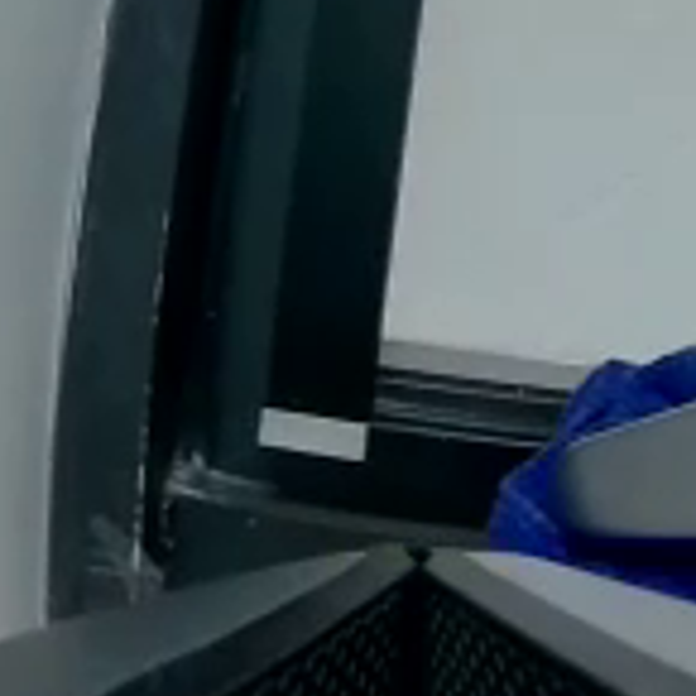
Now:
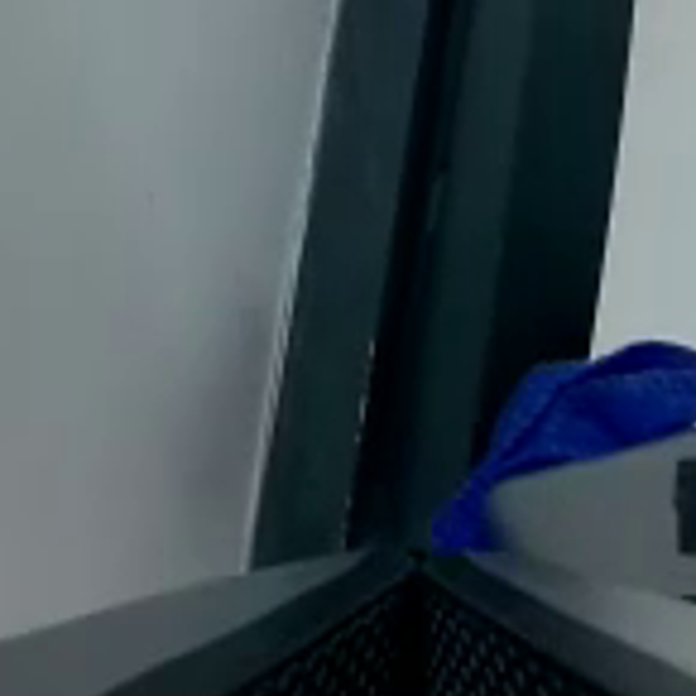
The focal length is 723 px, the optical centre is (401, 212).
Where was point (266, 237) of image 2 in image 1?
[48, 116]
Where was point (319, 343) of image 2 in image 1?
[107, 231]
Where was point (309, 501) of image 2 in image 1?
[102, 404]
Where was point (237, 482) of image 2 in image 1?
[24, 384]
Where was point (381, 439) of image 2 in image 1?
[177, 335]
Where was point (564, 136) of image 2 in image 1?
[362, 8]
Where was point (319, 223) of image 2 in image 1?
[107, 103]
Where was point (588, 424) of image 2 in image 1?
moved
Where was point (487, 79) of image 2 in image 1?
out of view
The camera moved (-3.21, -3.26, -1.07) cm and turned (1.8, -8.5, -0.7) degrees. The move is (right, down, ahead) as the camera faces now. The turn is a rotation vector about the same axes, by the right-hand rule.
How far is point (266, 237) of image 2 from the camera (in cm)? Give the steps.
Match in image 1: (48, 116)
Lens distortion: too large to triangulate
Depth ≈ 23.8 cm
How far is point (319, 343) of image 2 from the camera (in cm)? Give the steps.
Match in image 1: (107, 231)
Lens distortion: too large to triangulate
Depth ≈ 24.5 cm
